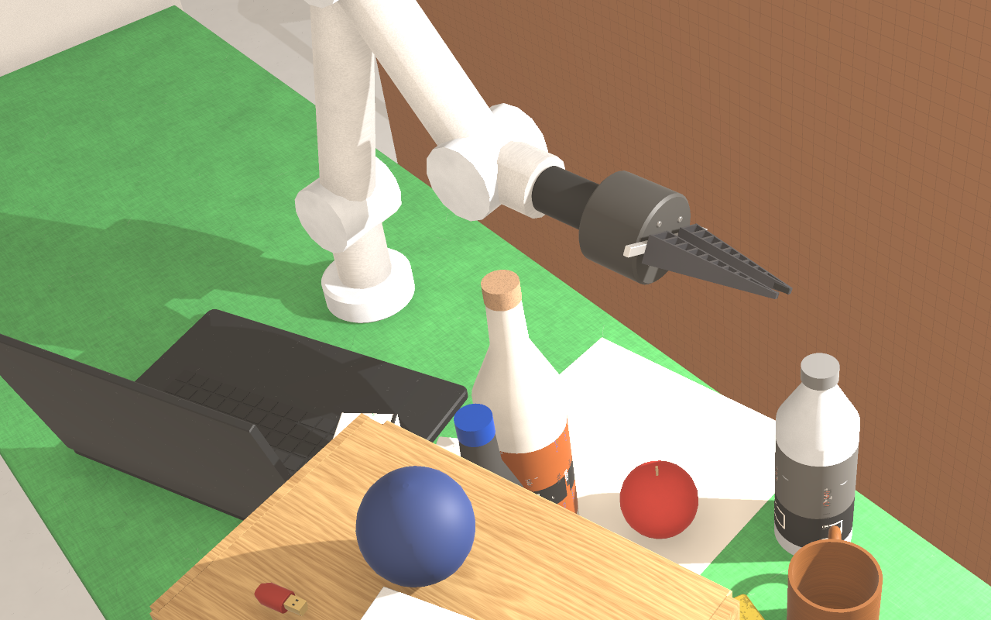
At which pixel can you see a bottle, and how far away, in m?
(524,397), 1.049 m

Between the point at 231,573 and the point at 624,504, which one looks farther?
the point at 624,504

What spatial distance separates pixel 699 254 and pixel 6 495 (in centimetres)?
157.8

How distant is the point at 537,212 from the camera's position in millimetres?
1199

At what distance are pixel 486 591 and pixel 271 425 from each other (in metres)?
0.591

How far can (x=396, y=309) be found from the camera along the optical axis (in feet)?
4.817

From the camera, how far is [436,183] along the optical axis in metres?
1.227

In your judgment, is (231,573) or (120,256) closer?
(231,573)

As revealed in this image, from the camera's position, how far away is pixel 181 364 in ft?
4.710

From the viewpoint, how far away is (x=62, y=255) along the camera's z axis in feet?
5.404

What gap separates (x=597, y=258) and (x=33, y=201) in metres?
0.944

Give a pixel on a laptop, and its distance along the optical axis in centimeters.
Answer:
(231,382), 140.2 centimeters

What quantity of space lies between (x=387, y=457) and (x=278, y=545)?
97 millimetres

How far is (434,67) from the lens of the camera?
118.1 centimetres

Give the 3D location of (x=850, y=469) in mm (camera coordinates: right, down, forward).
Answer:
(293, 131, 1082)

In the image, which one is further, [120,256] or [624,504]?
[120,256]

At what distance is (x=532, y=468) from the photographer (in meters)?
1.089

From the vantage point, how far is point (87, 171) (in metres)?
1.794

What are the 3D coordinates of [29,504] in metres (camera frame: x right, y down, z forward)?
(-0.789, 0.330, 2.223)
